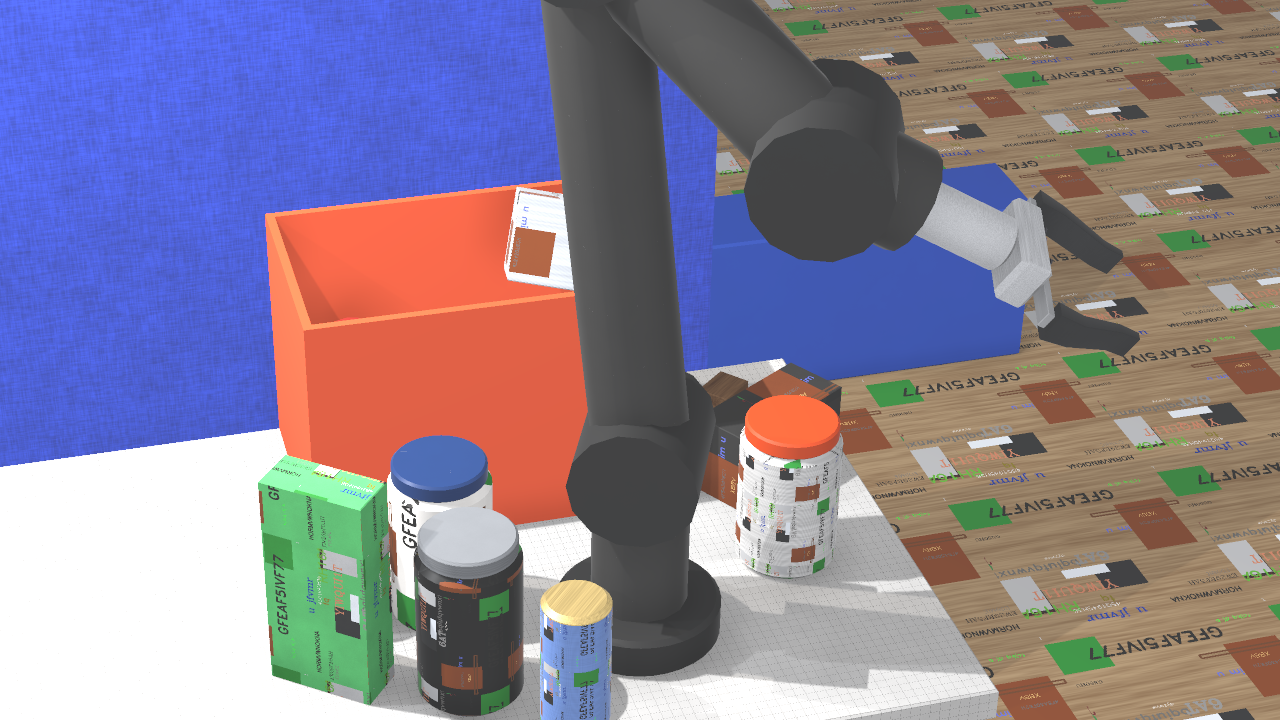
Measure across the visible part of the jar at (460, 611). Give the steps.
Real size ≈ 8.1 cm
Edges: (415, 612), (523, 611)
Size in the image = √((523 − 415)² + (612 − 611)²) = 108 px
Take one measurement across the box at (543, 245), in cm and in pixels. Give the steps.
Real size ≈ 7.7 cm
Edges: (537, 284), (552, 192)
Size in the image = √((552 − 537)² + (284 − 192)²) = 93 px
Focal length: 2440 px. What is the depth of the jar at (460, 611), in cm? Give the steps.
Distance = focal length × real size / size in the image = 2440 × 8.1 / 108 = 183.0 cm
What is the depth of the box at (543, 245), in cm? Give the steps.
Distance = focal length × real size / size in the image = 2440 × 7.7 / 93 = 202.0 cm
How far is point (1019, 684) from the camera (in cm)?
328.5
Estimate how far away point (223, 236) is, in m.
2.38
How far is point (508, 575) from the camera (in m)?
1.82
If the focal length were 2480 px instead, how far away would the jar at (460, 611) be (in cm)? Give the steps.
Distance = focal length × real size / size in the image = 2480 × 8.1 / 108 = 186.0 cm
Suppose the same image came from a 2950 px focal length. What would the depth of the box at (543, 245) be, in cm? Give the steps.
Distance = focal length × real size / size in the image = 2950 × 7.7 / 93 = 244.2 cm
